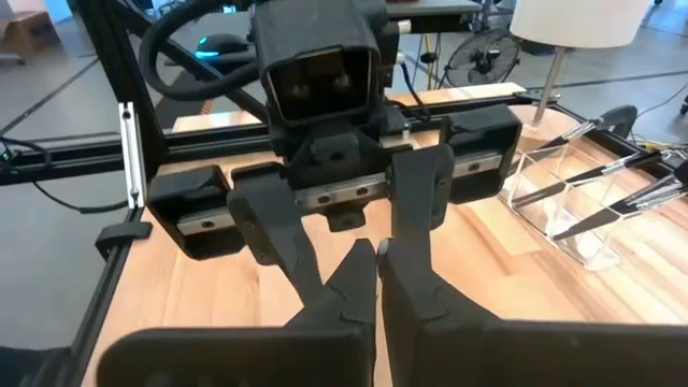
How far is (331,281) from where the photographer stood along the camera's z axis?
0.08m

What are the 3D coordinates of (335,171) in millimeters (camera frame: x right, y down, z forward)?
(-3, -12, 176)

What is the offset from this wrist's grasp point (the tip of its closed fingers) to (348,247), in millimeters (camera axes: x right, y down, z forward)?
(-2, 42, 298)

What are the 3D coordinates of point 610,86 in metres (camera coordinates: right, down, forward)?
(2.314, -0.942, 2.979)

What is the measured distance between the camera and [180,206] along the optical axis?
0.560ft

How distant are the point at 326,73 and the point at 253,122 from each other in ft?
1.74

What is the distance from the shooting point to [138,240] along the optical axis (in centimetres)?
42.3

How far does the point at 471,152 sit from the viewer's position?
17.9cm

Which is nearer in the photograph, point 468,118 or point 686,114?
point 468,118

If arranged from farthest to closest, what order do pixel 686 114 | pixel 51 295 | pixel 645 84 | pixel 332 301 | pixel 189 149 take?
1. pixel 645 84
2. pixel 686 114
3. pixel 51 295
4. pixel 189 149
5. pixel 332 301

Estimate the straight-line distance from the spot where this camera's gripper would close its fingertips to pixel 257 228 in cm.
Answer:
7.2

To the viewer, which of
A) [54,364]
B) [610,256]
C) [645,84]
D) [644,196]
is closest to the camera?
[54,364]

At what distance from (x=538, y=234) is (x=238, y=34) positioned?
81.3 centimetres

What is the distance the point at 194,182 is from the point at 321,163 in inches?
2.43

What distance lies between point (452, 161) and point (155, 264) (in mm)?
359

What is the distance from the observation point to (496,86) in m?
0.79

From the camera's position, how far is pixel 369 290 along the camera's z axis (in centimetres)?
7.1

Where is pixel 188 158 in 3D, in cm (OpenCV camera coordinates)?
(-24.7, -6.0, 56.2)

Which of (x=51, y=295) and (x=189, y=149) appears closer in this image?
(x=189, y=149)

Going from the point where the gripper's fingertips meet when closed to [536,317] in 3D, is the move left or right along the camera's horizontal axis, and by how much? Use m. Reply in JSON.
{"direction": "right", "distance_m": 0.175}

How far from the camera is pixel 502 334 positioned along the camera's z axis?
40mm

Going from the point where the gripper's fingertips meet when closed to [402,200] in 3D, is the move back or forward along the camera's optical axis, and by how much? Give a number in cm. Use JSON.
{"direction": "forward", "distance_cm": 4.6}

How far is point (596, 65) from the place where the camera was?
3428 mm

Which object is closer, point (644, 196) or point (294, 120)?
point (294, 120)

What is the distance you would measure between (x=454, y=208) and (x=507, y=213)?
6.7cm

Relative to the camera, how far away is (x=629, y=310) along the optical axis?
0.33 meters

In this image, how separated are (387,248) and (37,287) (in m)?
1.80
